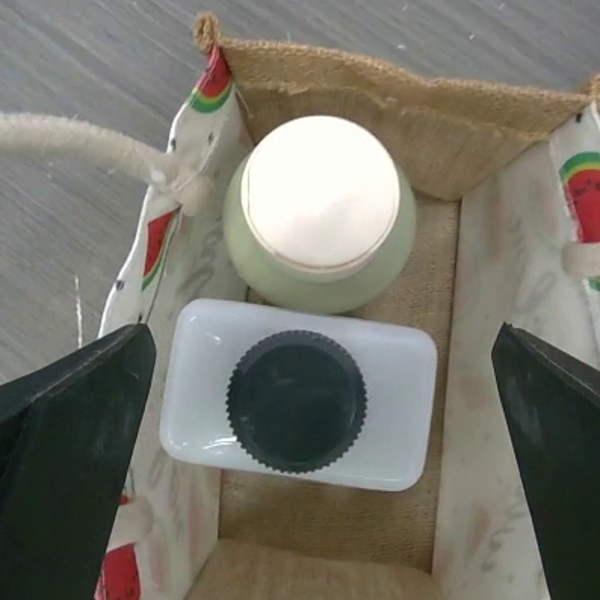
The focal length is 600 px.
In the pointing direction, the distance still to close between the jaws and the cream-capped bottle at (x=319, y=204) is 44 millimetres.
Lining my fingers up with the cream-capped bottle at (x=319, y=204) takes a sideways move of 1 millimetre to the left.
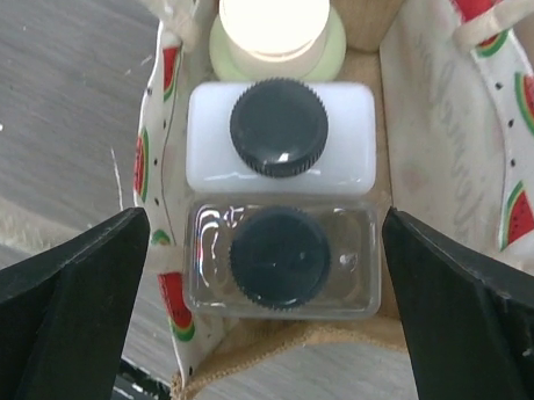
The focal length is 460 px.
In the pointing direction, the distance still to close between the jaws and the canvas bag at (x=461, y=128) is 94 millimetres.
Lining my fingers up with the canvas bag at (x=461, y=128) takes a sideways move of 106 millimetres to the right.
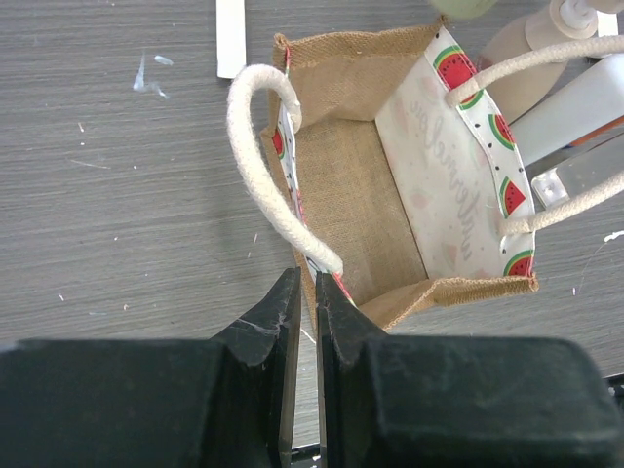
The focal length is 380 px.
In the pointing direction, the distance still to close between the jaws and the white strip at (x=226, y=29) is 333 millimetres.
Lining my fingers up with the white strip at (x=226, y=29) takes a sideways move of 88 millimetres to the left.
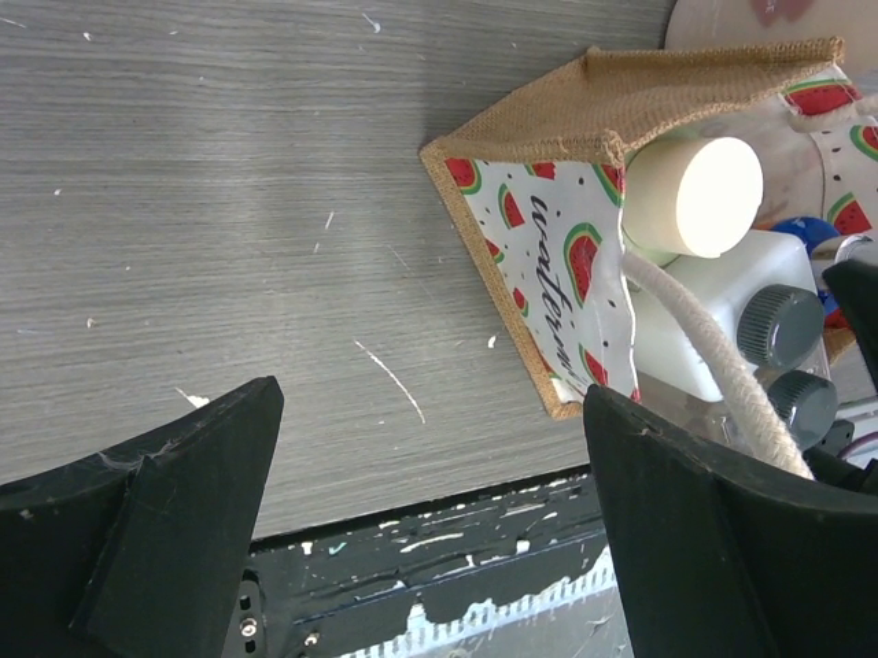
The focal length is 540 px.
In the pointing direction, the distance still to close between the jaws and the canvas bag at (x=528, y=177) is 137 millimetres.
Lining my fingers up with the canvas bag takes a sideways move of 44 millimetres to the right.
